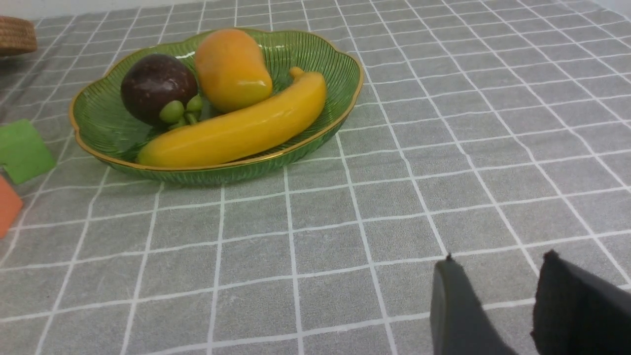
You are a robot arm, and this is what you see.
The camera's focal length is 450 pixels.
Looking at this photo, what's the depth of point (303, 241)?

29.8 cm.

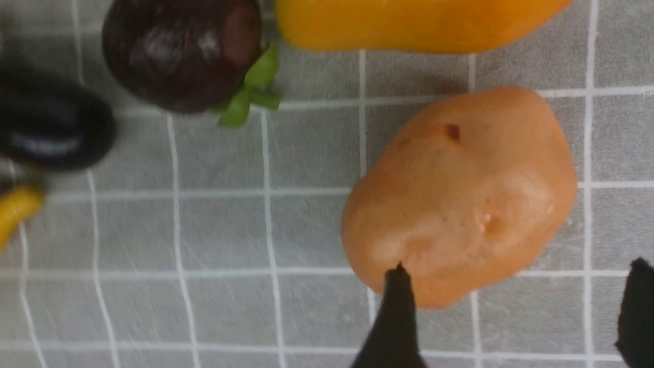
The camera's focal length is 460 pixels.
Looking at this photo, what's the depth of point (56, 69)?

24.1 cm.

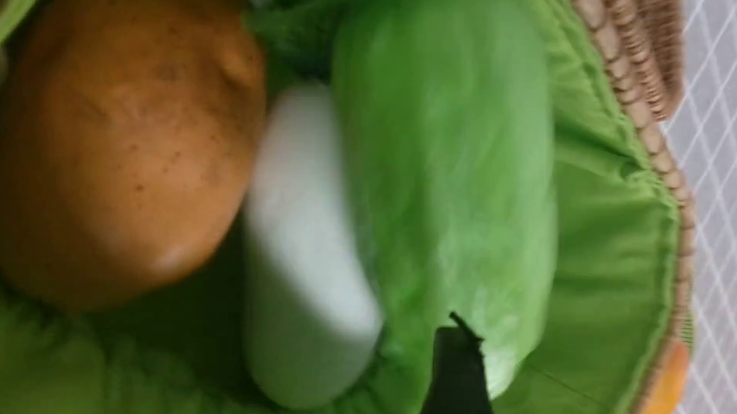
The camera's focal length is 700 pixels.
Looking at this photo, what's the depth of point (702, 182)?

61.8 cm.

